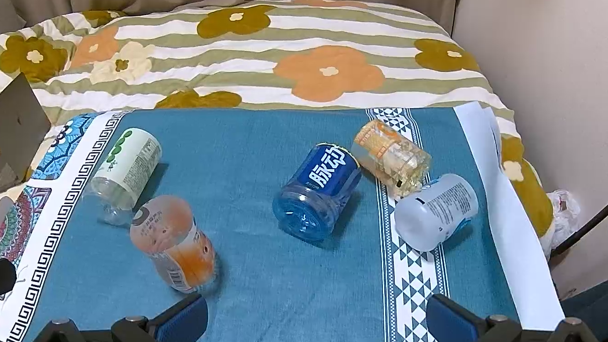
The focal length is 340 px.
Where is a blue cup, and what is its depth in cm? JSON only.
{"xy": [321, 191], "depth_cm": 32.2}
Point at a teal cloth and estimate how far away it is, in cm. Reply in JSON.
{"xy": [263, 283], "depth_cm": 33.3}
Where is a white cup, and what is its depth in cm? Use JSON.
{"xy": [438, 212], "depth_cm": 31.4}
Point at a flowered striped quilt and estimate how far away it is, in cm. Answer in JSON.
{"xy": [263, 54], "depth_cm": 90.8}
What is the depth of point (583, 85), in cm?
60.6
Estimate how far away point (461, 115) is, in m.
0.486
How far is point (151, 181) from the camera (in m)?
0.403
